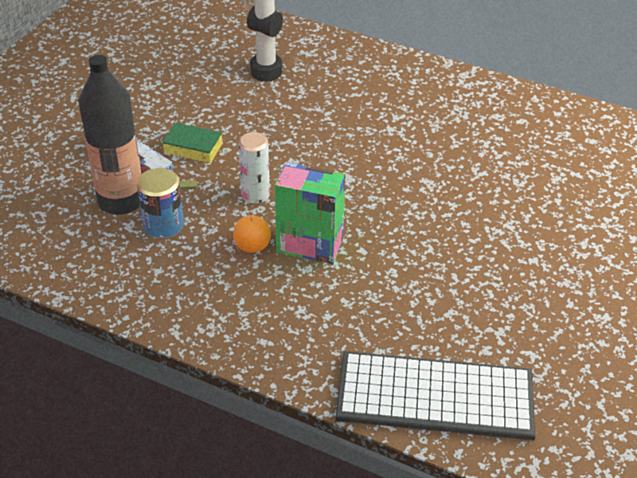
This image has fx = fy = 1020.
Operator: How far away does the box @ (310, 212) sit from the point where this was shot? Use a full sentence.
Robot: As far as I can tell, the box @ (310, 212) is 1.72 m from the camera.
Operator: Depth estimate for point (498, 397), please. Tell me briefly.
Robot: The z-distance from the camera to point (498, 397) is 1.57 m.
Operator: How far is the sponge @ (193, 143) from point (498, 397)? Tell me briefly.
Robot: distance from the sponge @ (193, 143) to point (498, 397) is roughly 0.79 m
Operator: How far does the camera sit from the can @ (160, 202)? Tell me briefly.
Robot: Measured from the camera, the can @ (160, 202) is 1.77 m away.
